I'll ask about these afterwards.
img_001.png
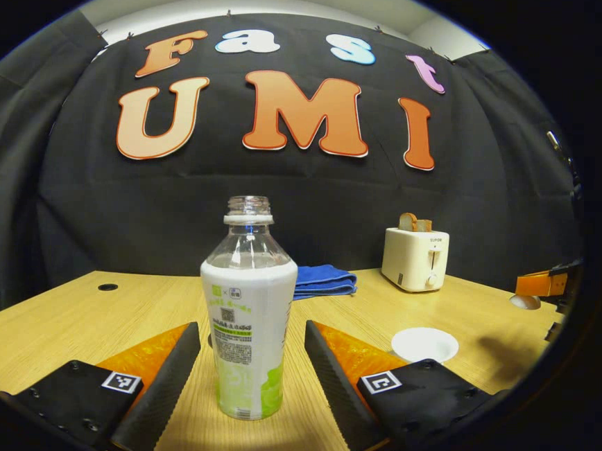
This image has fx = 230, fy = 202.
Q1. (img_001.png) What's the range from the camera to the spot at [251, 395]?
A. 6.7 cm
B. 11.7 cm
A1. B

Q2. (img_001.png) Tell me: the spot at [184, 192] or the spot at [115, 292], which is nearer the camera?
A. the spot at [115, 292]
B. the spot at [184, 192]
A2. A

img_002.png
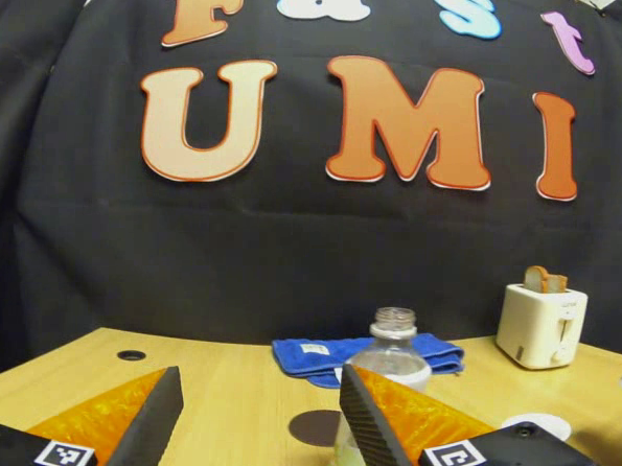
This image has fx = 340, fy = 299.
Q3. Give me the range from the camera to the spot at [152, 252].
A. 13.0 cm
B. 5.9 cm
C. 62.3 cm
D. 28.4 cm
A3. C

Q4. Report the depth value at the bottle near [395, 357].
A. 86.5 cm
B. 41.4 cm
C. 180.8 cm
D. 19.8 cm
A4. D

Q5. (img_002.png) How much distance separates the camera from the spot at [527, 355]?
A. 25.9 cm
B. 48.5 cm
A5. B

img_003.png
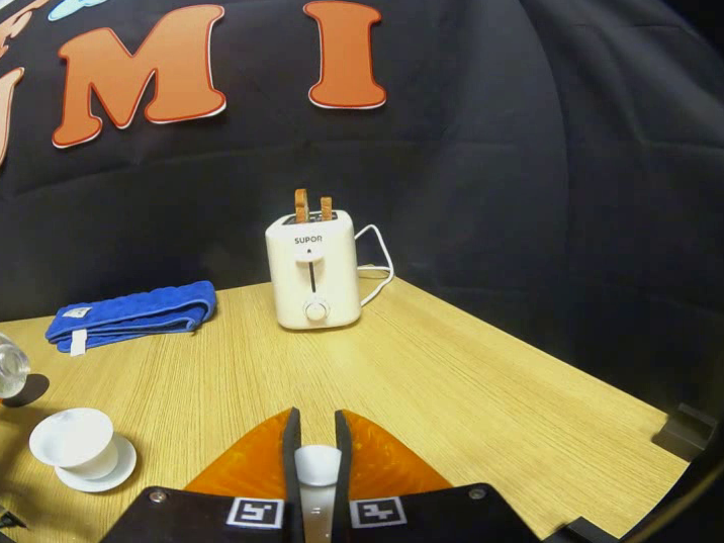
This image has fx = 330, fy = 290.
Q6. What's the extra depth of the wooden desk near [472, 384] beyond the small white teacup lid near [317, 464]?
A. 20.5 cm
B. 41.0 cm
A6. A

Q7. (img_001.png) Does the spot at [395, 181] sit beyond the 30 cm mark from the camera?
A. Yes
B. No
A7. A

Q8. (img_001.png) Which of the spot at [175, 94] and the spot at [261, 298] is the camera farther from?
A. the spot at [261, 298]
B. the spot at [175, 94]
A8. B

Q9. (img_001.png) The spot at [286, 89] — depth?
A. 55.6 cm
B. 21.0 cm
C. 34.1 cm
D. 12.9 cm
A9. A

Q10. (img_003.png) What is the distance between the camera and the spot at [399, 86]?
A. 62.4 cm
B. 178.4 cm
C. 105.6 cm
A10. A

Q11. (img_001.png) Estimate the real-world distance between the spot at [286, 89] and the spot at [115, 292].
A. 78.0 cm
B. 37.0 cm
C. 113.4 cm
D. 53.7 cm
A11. A

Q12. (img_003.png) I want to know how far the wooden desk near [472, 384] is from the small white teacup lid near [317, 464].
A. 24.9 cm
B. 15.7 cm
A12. A

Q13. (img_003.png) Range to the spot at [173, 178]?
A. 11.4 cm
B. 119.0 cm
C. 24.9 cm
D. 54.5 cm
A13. D

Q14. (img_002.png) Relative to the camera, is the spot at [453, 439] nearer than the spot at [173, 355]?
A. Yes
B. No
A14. A

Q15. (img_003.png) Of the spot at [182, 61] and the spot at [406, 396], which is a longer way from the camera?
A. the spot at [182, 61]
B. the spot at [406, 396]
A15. A

